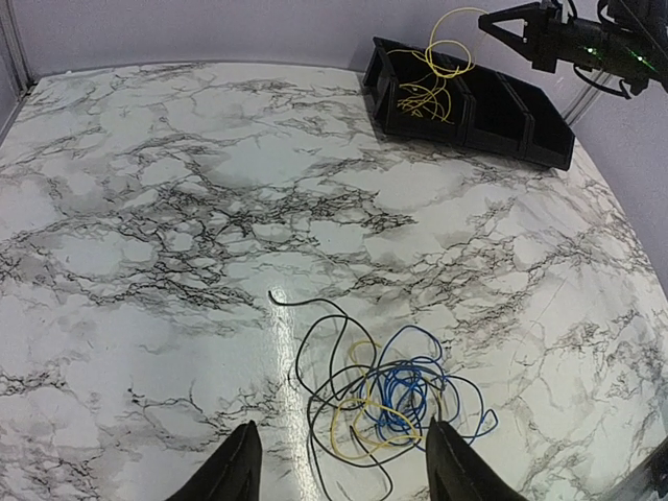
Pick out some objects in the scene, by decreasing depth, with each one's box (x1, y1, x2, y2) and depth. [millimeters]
1. black plastic bin: [364, 38, 574, 170], 528 mm
2. blue cable: [357, 325, 499, 445], 297 mm
3. black cable: [268, 292, 460, 501], 289 mm

